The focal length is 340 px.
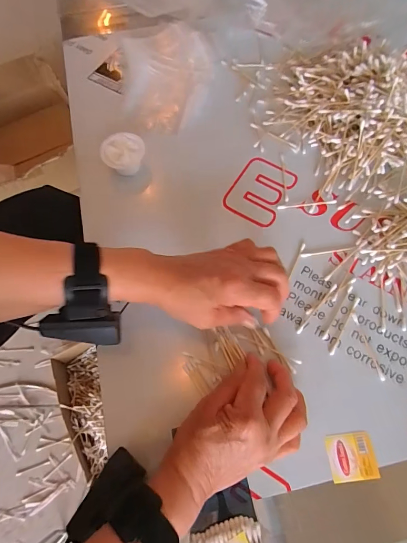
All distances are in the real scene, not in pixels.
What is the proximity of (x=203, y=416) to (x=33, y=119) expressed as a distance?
1091 mm

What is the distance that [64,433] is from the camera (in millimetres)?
734

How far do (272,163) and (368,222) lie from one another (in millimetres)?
141

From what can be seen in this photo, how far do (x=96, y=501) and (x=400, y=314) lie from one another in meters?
0.346

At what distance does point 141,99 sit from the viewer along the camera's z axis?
488 millimetres

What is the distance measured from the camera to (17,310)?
0.894 ft

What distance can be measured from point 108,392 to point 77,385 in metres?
0.463

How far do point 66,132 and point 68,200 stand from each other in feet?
2.392

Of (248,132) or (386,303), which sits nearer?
(386,303)

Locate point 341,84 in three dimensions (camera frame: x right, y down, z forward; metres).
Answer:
(0.179, -0.243, 0.440)

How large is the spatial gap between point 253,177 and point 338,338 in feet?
0.728

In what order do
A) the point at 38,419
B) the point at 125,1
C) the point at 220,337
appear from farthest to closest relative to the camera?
the point at 38,419 > the point at 125,1 > the point at 220,337

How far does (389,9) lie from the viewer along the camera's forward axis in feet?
1.622

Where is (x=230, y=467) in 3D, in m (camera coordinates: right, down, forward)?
(0.023, 0.164, 0.282)

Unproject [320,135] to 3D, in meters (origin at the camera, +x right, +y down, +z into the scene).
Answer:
(0.153, -0.178, 0.442)

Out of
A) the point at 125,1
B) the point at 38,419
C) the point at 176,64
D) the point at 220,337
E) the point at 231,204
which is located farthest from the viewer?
the point at 38,419

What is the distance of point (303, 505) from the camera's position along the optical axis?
0.307 metres

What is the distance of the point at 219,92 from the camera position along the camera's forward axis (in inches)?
19.16

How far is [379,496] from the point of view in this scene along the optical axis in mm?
307

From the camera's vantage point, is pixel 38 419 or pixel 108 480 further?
pixel 38 419

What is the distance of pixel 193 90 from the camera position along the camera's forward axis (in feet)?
1.604

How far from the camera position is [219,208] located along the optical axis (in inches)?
16.63

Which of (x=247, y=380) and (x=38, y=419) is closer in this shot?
(x=247, y=380)
